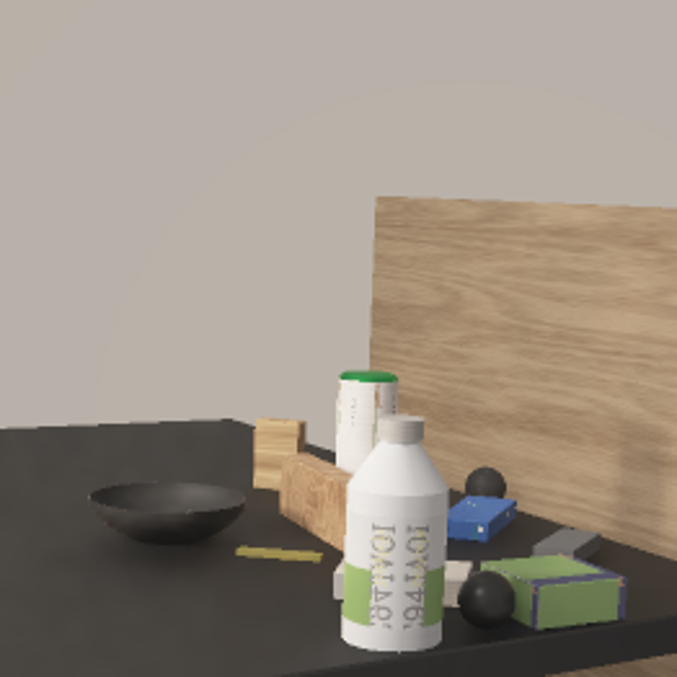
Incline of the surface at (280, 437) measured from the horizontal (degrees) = 89
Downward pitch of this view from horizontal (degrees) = 5
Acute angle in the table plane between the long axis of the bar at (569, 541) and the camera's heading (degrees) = 26
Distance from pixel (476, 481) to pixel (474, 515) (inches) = 4
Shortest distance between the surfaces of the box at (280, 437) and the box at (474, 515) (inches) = 7
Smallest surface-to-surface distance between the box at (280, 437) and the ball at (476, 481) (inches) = 7
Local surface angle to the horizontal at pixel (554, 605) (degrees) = 90
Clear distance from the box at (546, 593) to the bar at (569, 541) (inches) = 3
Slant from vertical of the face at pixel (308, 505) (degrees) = 0
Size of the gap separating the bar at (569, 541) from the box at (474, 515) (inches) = 2
